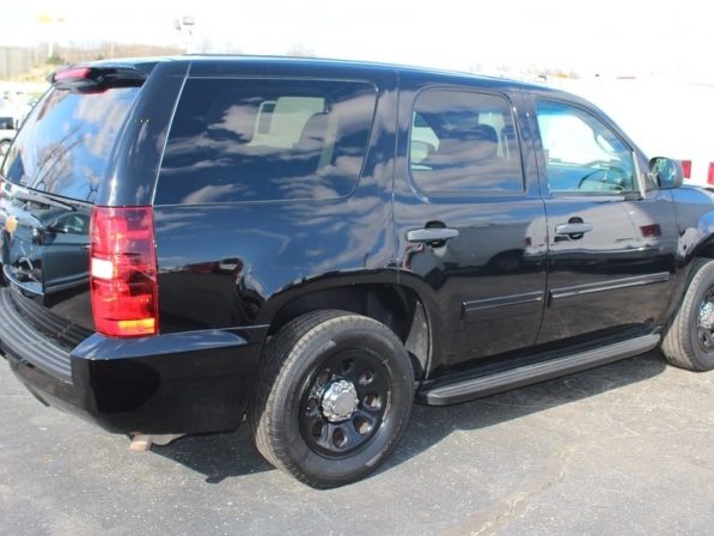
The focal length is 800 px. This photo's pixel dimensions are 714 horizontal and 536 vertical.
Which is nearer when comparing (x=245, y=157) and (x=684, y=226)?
(x=245, y=157)

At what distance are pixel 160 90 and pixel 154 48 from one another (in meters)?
10.9

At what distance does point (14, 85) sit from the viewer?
53638 mm

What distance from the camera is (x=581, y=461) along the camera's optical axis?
13.5ft

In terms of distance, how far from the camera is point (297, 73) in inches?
140

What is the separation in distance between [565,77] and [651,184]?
18.9 meters

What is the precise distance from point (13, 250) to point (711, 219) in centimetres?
431

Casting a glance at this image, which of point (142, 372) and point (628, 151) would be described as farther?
point (628, 151)

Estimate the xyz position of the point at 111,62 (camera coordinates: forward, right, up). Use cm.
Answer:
(348, -107, 90)

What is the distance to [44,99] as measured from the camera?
4.02 m

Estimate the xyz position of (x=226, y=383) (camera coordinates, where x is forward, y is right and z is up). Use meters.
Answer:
(3.34, -0.54, -0.48)

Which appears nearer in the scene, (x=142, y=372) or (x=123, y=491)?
(x=142, y=372)

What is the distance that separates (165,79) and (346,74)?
2.90ft

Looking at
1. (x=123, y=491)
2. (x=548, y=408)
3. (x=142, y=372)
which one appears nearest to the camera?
(x=142, y=372)

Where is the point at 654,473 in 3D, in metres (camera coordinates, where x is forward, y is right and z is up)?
(3.99, 1.49, -1.03)

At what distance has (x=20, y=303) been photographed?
3.85m

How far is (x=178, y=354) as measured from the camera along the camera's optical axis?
10.4 feet

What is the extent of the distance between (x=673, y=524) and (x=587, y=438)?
94 centimetres

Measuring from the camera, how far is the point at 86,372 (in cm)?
311

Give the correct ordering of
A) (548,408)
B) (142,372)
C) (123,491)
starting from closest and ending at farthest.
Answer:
(142,372)
(123,491)
(548,408)

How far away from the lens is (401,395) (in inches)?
152

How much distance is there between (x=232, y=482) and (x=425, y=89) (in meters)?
2.13

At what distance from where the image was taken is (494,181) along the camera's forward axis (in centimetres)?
417
